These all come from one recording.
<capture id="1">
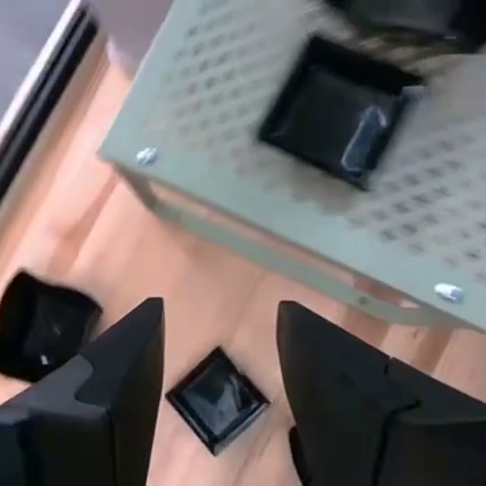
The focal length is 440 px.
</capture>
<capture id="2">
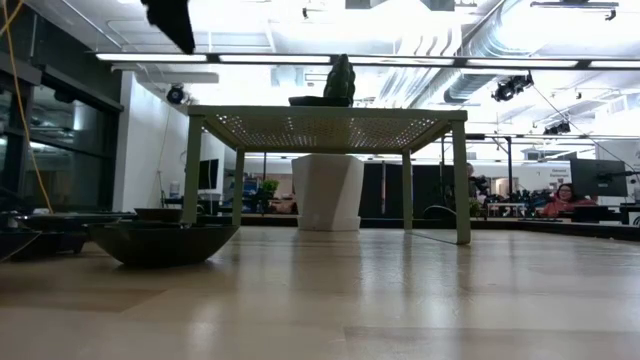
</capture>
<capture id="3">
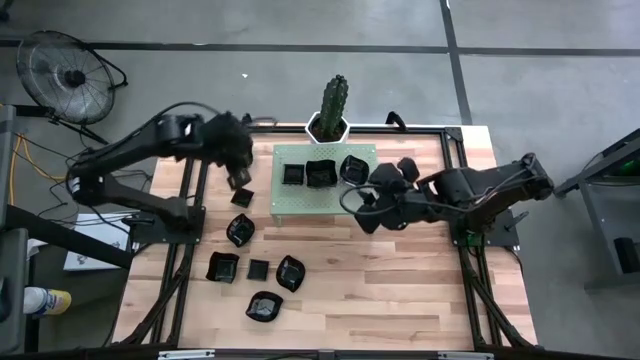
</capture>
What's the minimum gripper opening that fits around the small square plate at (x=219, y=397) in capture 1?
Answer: Around 0.059 meters
